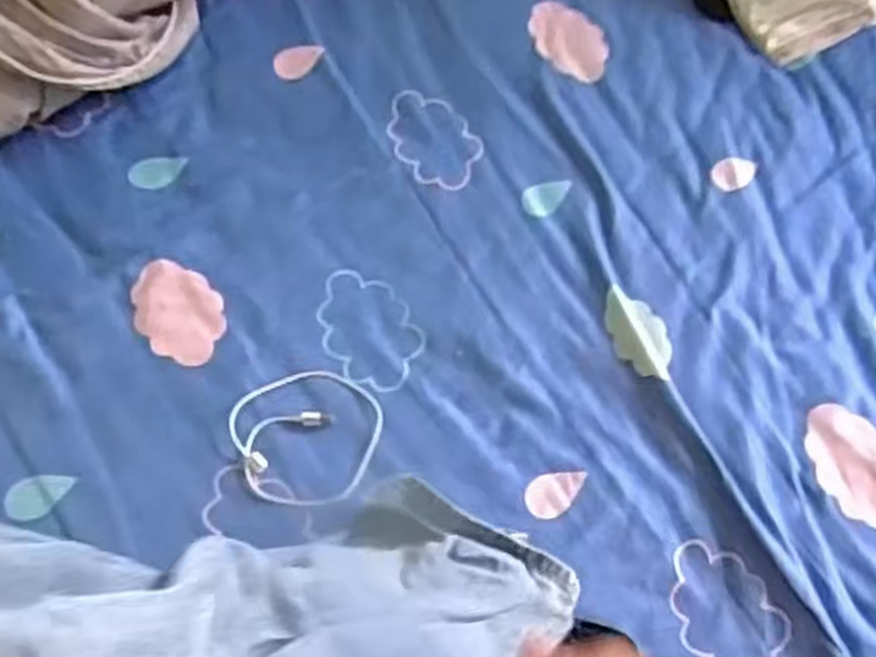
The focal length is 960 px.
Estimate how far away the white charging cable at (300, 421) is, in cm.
89.5
